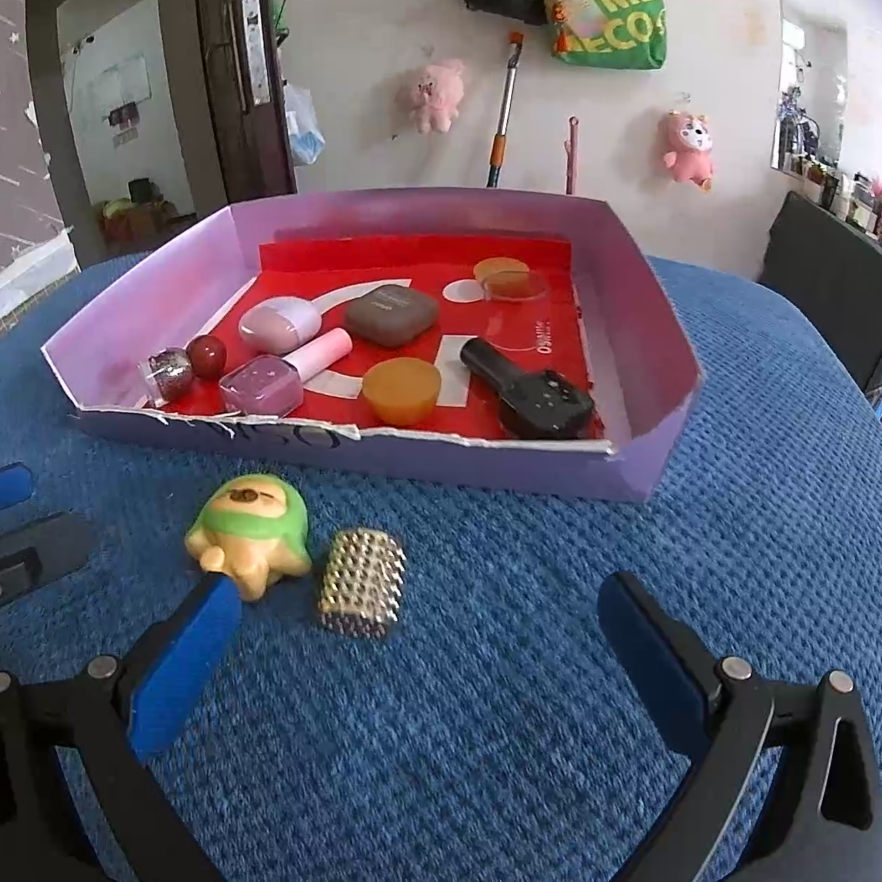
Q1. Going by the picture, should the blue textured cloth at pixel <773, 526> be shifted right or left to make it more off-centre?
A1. right

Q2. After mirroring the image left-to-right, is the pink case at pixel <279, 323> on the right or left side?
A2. right

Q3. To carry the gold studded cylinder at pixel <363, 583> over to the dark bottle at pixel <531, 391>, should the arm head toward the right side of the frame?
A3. yes

